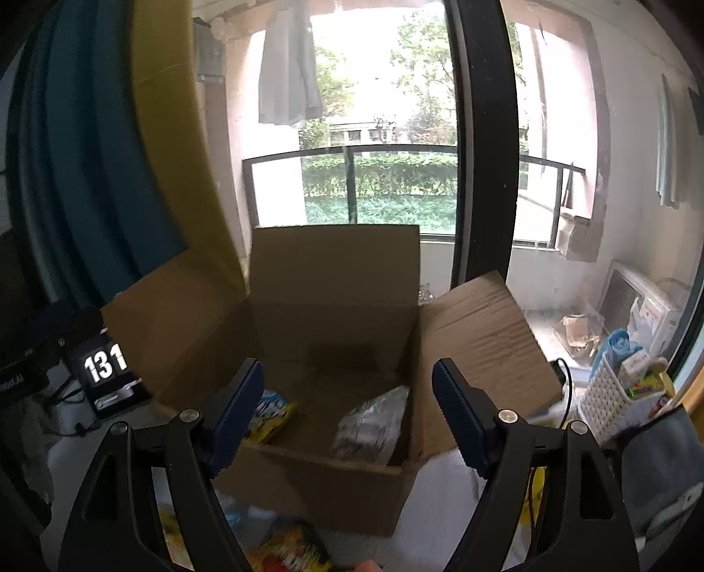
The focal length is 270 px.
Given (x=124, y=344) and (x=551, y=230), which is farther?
(x=551, y=230)

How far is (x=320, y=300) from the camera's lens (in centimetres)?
39.6

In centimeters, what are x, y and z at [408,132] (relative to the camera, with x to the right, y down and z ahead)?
(39.0, -98.7, 149.8)

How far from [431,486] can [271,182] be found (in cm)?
197.0

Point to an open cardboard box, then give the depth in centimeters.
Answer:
(335, 480), 17.2 centimeters

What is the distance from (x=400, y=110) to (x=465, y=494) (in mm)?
1836

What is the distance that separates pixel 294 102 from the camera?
0.880m

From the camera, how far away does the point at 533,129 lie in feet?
4.369

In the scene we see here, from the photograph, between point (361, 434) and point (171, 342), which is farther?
point (171, 342)

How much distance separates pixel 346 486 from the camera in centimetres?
17.1

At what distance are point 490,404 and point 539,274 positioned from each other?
2062mm

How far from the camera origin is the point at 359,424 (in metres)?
0.259

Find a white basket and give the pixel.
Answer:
(616,396)

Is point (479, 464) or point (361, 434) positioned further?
point (361, 434)

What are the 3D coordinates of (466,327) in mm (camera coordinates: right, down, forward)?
(124, 41, 264)

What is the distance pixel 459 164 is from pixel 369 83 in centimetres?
154.0

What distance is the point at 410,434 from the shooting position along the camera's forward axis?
23.7 centimetres

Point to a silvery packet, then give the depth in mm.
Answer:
(374, 423), 255 mm

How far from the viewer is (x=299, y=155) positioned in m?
1.688

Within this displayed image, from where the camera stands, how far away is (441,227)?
1753 millimetres
